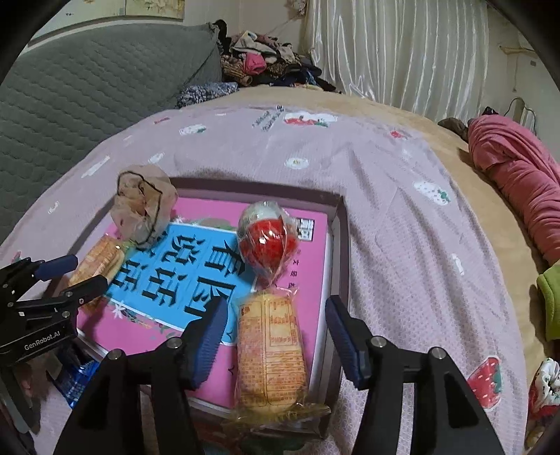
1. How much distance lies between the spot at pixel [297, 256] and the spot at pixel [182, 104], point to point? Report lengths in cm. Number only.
108.0
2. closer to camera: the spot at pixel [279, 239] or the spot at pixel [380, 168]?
spot at pixel [279, 239]
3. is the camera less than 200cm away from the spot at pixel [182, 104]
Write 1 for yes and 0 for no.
1
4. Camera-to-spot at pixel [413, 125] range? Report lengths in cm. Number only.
67.7
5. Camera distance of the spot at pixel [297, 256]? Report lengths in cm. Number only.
20.2
